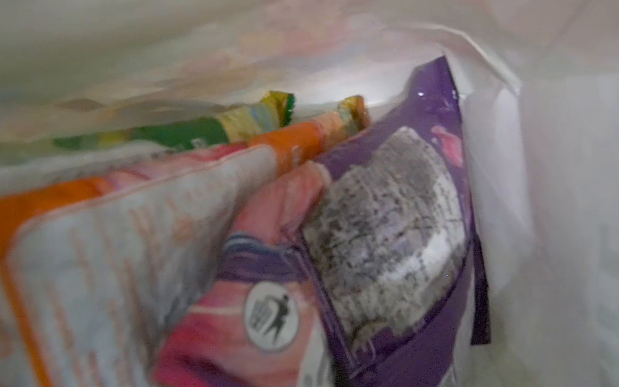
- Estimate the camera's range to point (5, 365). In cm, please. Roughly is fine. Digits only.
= 7
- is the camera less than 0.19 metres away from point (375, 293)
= Yes.
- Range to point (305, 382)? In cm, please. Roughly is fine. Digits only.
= 8
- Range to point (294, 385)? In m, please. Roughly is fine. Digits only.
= 0.08
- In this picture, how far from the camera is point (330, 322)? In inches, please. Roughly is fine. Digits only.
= 4
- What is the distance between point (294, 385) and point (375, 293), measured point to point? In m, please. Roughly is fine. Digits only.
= 0.04
